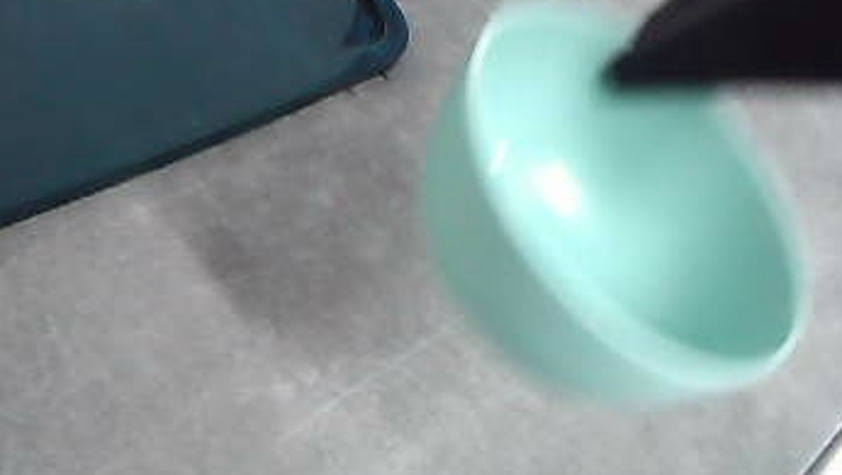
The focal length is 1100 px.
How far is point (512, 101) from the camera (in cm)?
34.4
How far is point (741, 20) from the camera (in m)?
0.306
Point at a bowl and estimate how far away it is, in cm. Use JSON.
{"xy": [609, 225], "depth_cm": 36.6}
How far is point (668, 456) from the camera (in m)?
0.461
